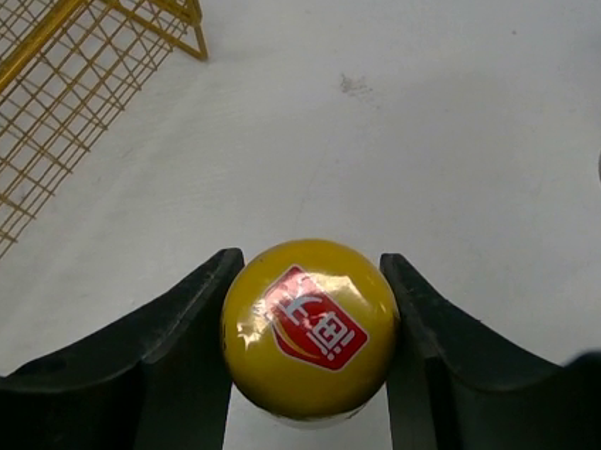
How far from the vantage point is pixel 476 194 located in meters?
0.30

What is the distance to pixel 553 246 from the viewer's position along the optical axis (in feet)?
0.96

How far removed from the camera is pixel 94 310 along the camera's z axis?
0.29 meters

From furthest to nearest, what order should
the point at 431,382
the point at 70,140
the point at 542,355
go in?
the point at 70,140 > the point at 542,355 > the point at 431,382

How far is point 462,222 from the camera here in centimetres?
29.6

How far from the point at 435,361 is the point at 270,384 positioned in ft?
0.12

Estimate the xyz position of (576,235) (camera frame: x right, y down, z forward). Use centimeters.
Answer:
(15.0, 0.6, 29.3)

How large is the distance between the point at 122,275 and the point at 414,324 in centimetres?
22.9

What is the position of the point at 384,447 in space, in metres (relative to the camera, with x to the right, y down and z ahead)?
(0.041, 0.107, 0.268)

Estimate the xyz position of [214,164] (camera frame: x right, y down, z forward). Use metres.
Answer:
(-0.047, -0.033, 0.308)

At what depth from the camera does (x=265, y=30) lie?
330 millimetres

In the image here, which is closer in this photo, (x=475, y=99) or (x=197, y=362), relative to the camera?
(x=197, y=362)

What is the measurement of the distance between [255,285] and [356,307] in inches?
0.75

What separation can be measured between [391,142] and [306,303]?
8.81 inches

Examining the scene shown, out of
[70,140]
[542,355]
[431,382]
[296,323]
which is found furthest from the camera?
[70,140]

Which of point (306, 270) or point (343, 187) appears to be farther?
point (343, 187)

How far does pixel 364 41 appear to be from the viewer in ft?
1.07

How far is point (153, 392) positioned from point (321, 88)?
262 mm

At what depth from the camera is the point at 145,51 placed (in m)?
0.33

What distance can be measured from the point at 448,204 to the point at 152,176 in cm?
16.3

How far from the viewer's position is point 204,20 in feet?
1.09

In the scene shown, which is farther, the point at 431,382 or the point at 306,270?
the point at 306,270

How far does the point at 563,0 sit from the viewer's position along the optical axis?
0.33 meters
